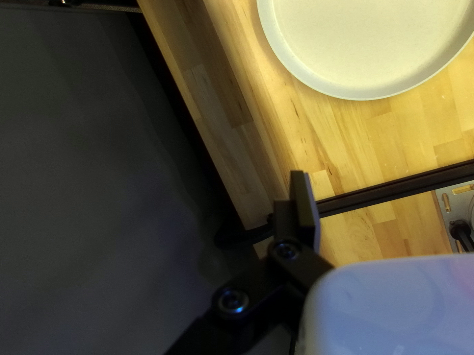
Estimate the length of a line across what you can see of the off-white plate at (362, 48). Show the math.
True span ≈ 21.4 cm
Edges: (273, 50), (461, 50)
Apparent span = 461 - 273 = 188 px
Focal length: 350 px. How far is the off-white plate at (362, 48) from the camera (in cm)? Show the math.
Depth = focal length · true span / apparent span = 350 · 21.4 / 188 = 39.8 cm
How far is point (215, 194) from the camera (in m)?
0.723
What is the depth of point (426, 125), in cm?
44.0
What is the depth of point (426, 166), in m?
0.461
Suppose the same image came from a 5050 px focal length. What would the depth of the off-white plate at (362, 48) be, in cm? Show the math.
Depth = focal length · true span / apparent span = 5050 · 21.4 / 188 = 574.8 cm
